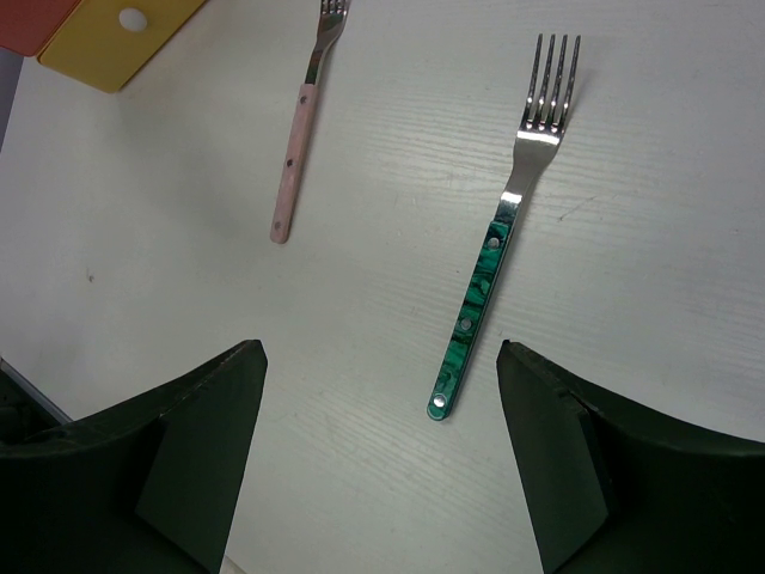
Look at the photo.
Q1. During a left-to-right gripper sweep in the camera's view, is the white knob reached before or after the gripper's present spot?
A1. Before

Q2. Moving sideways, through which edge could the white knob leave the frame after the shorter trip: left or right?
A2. Left

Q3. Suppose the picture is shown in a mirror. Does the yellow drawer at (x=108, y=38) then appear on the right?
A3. Yes

